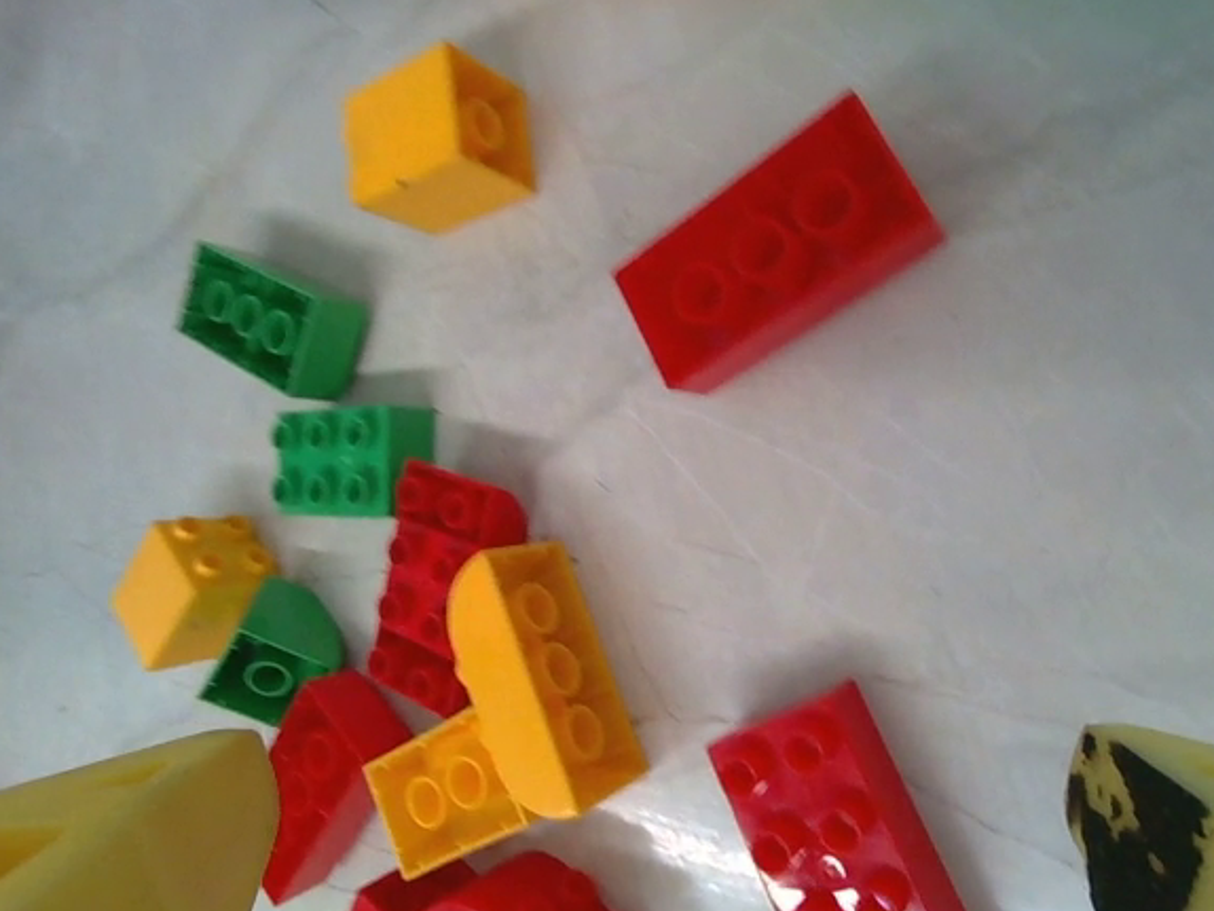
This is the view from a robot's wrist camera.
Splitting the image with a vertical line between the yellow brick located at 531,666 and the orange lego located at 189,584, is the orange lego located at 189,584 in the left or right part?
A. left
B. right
A. left
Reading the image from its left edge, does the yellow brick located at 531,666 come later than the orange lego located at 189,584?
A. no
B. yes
B. yes
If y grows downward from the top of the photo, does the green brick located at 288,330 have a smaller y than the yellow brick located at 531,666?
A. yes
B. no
A. yes
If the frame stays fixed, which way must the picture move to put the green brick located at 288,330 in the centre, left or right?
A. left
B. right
B. right
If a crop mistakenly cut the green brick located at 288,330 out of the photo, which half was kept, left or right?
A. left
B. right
B. right
